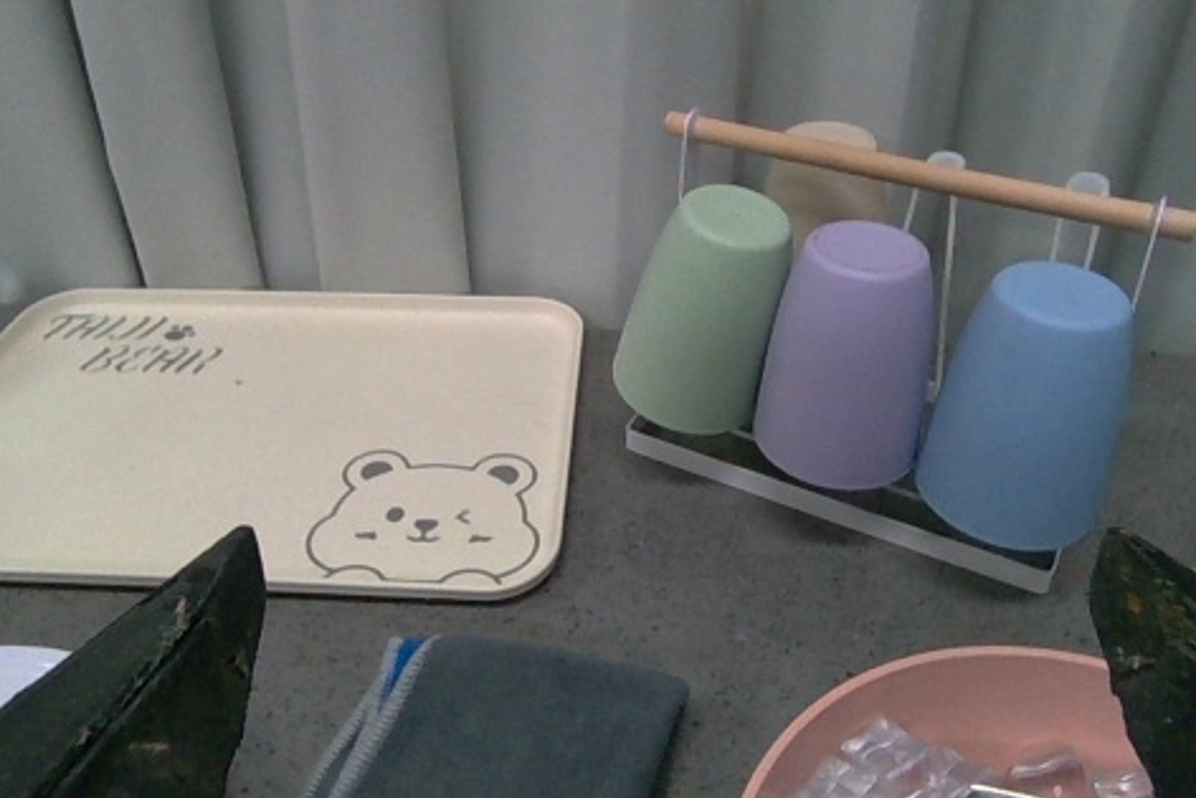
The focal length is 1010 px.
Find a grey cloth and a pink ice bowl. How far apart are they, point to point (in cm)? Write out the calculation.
Grey cloth: at (497, 781), depth ~ 38.1 cm
Pink ice bowl: at (796, 758), depth ~ 31.3 cm
Offset in the image plane ~ 10.5 cm
Depth offset = 38.1 - 31.3 = 6.8 cm
Distance = sqrt(offset in the image plane**2 + depth offset**2) = sqrt(10.5**2 + 6.8**2) = 12.5 cm
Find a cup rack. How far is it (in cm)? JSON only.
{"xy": [948, 178], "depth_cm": 48.9}
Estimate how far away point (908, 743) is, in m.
0.322
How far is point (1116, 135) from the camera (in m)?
0.612
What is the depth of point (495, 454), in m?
0.577
